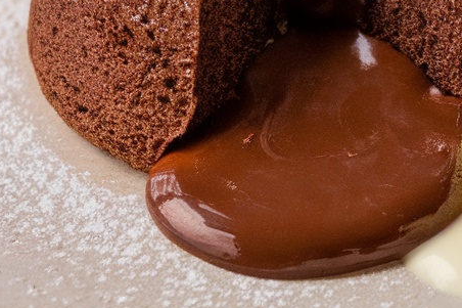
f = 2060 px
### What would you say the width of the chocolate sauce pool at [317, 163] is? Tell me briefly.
0.045 metres, roughly.

